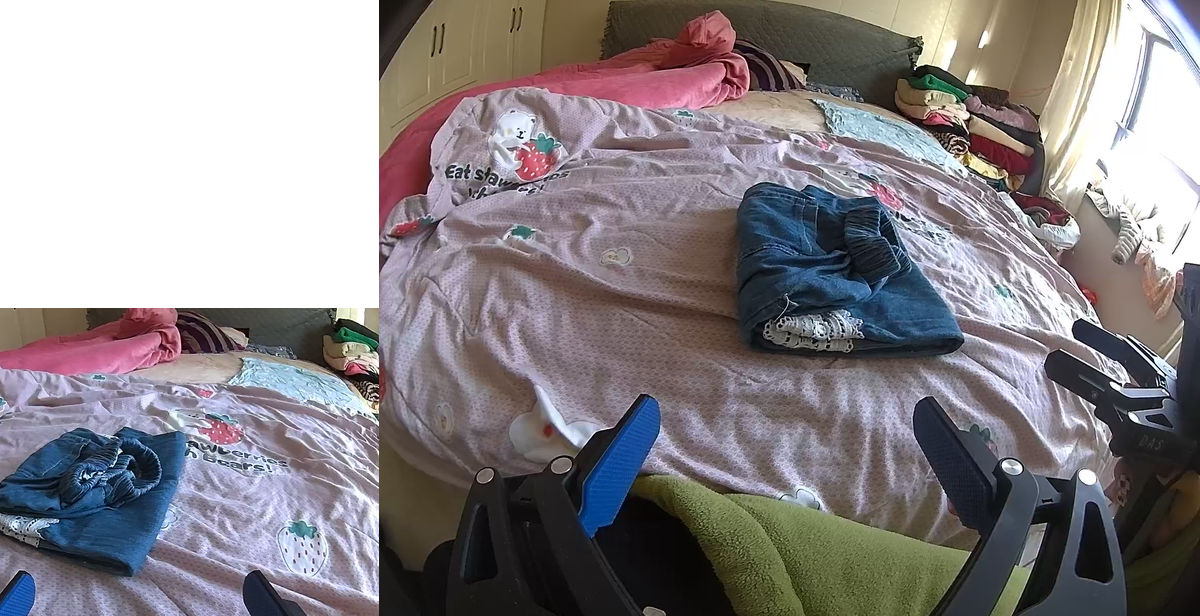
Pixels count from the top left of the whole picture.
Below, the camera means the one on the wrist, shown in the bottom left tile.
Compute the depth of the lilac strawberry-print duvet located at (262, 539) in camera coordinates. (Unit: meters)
It's roughly 0.241 meters from the lens.
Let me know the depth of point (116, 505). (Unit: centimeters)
It's about 25.6 centimeters away.
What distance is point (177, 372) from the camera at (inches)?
Looks like 36.4 inches.
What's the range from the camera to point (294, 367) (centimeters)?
About 129.0 centimeters from the camera.
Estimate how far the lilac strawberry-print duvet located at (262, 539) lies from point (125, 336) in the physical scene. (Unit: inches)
About 50.6 inches apart.
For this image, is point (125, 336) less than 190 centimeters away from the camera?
Yep.
